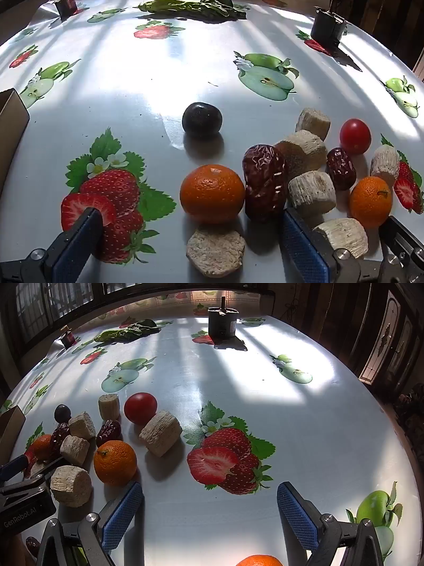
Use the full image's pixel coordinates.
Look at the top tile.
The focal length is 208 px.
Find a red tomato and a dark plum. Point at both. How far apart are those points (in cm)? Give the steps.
Red tomato: pixel (355, 137), depth ≈ 12.2 cm
Dark plum: pixel (202, 120), depth ≈ 13.2 cm
Difference across the image ≈ 11.9 cm
Depth difference = 13.2 − 12.2 = 1.0 cm
Distance = √(difference across the image² + depth difference²) = √(11.9² + 1.0²) = 11.9 cm
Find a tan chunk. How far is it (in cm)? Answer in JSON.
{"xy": [215, 252], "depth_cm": 8.6}
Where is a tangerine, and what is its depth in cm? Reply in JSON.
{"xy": [212, 193], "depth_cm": 9.3}
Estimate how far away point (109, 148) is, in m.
0.140
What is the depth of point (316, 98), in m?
0.177
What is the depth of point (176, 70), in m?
0.196
